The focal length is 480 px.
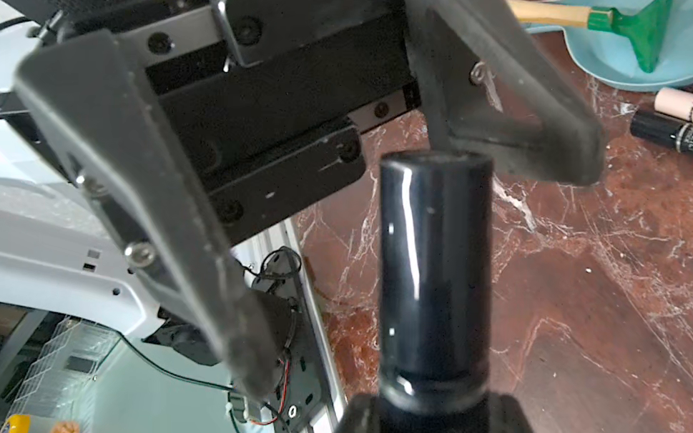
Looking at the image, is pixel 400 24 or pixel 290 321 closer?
pixel 400 24

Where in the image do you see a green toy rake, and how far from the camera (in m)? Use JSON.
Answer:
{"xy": [650, 21], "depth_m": 0.331}

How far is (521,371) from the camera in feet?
1.153

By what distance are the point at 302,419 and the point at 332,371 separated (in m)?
0.046

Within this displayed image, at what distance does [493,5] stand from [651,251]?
0.874 ft

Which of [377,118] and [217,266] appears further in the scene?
[377,118]

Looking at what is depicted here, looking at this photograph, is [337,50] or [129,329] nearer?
[337,50]

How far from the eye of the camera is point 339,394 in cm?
48.7

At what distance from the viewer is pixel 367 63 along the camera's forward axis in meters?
0.155

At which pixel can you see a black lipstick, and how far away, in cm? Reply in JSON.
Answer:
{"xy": [430, 271], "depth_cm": 7.9}

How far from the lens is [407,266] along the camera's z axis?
0.080 m

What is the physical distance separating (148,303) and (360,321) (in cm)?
18.5

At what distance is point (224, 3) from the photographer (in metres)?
0.122

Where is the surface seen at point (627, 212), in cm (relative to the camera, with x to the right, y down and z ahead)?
(20.2, -0.1, 32.2)

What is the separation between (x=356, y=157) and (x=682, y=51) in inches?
12.29

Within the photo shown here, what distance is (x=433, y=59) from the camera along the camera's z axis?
0.140 metres

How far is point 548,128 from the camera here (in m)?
0.101

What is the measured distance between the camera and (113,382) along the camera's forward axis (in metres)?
0.878

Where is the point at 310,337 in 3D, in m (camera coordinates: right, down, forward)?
(-0.031, 0.112, 0.536)
